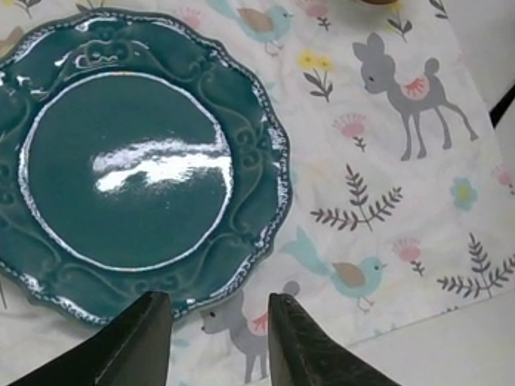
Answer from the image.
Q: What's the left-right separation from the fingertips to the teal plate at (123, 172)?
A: Left by 6.7 centimetres
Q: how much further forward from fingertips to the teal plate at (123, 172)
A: Approx. 18.6 centimetres
